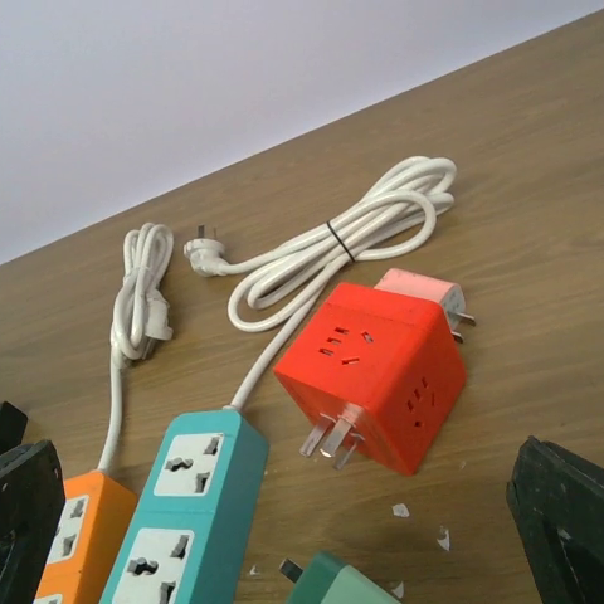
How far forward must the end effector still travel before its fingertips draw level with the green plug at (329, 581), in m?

0.038 metres

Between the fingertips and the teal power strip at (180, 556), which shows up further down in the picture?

the teal power strip at (180, 556)

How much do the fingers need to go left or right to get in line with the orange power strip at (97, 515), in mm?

left by 99 millimetres

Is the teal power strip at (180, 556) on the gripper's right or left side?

left

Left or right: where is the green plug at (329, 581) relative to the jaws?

right

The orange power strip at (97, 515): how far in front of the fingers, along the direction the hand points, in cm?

10.9 centimetres

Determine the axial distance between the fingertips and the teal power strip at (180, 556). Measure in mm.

76 millimetres

